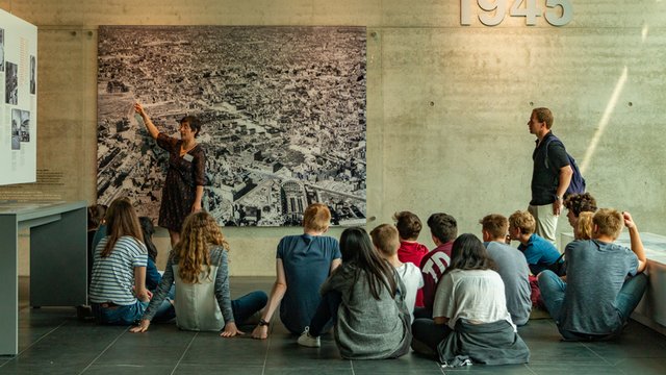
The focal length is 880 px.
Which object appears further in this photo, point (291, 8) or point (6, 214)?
point (291, 8)

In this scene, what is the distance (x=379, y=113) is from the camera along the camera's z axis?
9.49 m

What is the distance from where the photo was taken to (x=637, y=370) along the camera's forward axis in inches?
212

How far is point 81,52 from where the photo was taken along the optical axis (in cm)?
940

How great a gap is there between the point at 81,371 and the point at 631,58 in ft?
22.6

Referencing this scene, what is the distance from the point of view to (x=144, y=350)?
228 inches

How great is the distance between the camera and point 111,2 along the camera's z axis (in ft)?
30.9

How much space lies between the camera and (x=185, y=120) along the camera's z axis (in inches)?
356

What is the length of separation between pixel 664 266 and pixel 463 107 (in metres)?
3.78

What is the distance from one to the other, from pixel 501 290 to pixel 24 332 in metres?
3.41

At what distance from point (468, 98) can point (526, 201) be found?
1.28m

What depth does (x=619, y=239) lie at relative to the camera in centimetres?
792

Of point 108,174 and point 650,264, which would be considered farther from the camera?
point 108,174

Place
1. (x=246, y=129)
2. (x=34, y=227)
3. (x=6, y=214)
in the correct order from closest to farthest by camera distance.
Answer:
(x=6, y=214)
(x=34, y=227)
(x=246, y=129)

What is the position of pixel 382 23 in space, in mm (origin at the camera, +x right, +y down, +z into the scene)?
(531, -1761, 9484)

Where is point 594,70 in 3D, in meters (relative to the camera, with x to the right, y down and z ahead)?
(2.84, -1.27, 9.57)

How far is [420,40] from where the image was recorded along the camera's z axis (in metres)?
9.52

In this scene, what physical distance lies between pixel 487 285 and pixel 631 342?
4.79 feet

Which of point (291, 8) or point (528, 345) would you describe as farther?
point (291, 8)

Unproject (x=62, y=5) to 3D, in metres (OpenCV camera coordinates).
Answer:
(-2.88, -1.94, 9.42)

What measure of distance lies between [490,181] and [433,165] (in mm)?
648

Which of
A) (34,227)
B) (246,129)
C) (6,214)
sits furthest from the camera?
(246,129)

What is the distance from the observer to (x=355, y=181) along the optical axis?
9453 mm
